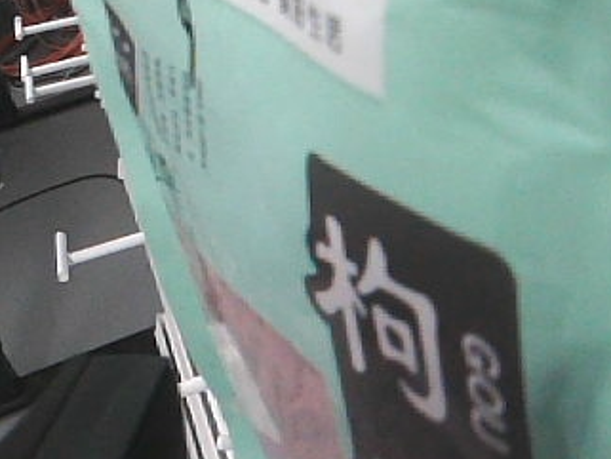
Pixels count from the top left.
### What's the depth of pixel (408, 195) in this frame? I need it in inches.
3.0 inches, roughly.

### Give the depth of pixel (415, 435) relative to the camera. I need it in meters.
Close to 0.088 meters.

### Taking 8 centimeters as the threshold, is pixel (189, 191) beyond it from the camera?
Yes

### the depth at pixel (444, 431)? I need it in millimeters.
Around 84 millimeters.

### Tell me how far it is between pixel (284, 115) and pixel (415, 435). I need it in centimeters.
Estimated: 3.2 centimeters.

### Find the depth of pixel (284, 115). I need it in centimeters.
Looks like 8.9 centimeters.

